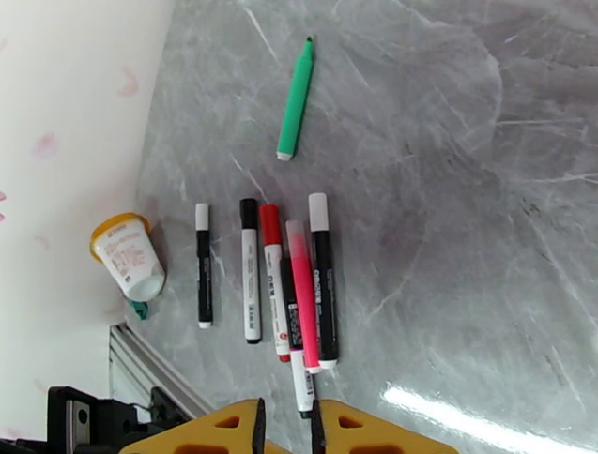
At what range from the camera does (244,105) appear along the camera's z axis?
16.83 inches

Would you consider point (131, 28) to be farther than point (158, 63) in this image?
No

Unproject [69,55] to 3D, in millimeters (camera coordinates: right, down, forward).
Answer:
(-392, -293, 546)

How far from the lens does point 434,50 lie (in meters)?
0.268

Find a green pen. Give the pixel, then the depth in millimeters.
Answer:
(296,99), 354 millimeters

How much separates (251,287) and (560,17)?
1.171ft

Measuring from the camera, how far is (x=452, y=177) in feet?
0.849

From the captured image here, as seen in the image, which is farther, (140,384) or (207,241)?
(140,384)

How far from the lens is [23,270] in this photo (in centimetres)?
56.2

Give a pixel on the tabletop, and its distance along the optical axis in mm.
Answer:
(483, 175), 241 mm

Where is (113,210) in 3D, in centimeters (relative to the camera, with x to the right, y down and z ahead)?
(-33.6, -2.9, 66.4)

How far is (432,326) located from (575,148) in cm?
15.5

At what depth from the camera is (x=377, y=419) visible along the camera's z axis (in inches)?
3.06

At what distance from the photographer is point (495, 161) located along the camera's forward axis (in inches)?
9.29

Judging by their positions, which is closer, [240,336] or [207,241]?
[240,336]

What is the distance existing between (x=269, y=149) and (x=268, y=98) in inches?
2.23

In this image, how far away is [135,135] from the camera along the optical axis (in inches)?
26.23

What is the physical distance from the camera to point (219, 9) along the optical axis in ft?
1.614

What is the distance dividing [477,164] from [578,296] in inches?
4.42
